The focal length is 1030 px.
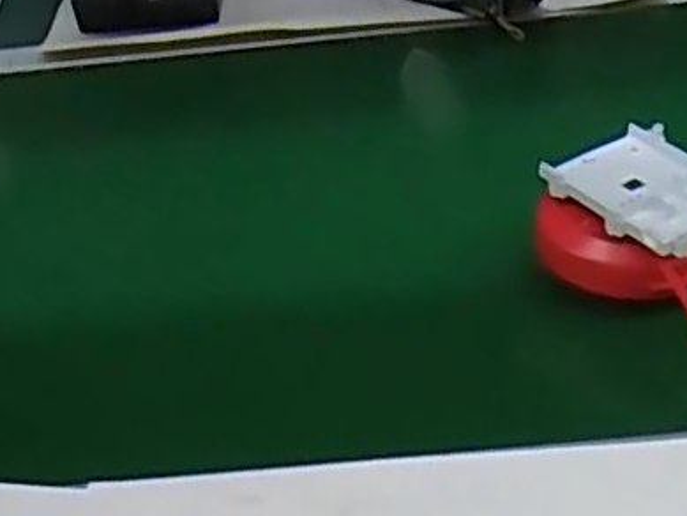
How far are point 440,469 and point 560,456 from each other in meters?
0.048

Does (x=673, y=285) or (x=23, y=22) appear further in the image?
(x=23, y=22)

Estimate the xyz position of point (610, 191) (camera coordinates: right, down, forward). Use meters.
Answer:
(0.127, -0.032, 0.496)

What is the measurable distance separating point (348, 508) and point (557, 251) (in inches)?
7.05

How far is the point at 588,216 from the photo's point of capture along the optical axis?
503 millimetres

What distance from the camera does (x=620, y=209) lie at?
1.586 ft

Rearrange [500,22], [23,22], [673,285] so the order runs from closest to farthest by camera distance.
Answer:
[673,285], [500,22], [23,22]

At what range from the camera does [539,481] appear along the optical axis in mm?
416

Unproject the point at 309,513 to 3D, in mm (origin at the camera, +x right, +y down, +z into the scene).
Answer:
(-14, 102, 413)

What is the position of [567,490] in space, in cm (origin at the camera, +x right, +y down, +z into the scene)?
(8.8, 9.1, 41.3)

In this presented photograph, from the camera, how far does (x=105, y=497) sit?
1.371ft

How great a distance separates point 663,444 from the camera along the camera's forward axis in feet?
1.385

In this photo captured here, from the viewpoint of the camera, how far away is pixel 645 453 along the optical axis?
421 mm

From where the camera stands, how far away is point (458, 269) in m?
0.973

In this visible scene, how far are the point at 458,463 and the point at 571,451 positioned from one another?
4.6 cm

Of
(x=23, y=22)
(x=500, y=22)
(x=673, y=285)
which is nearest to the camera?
(x=673, y=285)

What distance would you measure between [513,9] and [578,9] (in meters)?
0.069

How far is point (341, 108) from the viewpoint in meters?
0.929

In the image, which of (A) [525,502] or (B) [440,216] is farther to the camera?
(B) [440,216]

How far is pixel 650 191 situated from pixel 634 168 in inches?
0.78

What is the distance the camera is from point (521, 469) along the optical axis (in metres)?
0.419

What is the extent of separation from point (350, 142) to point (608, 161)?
442 mm

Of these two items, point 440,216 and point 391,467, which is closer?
point 391,467
